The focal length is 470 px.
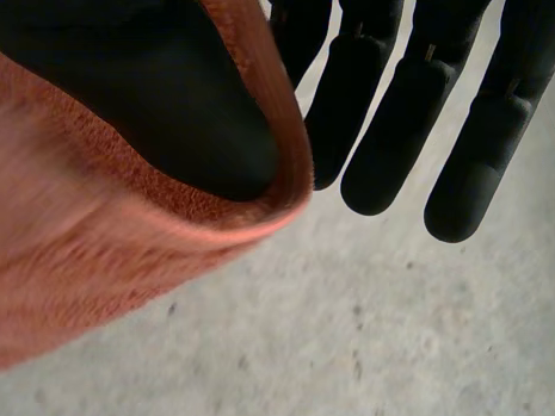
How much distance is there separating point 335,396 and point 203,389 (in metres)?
0.185

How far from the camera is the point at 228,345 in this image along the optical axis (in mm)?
564

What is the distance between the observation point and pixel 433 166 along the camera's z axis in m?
0.801

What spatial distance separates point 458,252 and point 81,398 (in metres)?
0.608

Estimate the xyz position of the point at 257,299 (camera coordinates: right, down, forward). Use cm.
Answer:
(-2.5, 11.7, 59.5)

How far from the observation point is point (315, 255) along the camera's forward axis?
650mm

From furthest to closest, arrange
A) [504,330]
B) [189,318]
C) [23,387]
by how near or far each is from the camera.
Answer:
[504,330] > [189,318] > [23,387]

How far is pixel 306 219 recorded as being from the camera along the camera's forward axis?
65.7 centimetres

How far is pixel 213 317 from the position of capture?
1.849ft

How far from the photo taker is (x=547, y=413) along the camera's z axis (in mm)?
805

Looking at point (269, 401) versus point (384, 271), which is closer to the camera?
point (269, 401)

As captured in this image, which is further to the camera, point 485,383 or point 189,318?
point 485,383

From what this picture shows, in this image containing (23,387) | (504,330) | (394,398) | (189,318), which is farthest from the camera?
(504,330)

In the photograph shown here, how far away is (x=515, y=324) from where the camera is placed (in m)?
0.817

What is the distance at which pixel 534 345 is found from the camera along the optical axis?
0.829 metres

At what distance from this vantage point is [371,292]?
0.681 metres

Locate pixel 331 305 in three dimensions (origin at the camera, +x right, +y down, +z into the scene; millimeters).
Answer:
(75, 136, 643)

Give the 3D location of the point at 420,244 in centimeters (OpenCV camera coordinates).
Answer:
(23.2, 6.0, 74.8)

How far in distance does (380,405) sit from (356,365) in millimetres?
70

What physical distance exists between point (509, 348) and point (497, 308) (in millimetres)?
75

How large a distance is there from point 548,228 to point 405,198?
1.295 ft

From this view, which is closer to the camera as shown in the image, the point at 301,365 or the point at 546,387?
the point at 301,365

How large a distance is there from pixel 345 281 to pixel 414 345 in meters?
0.156
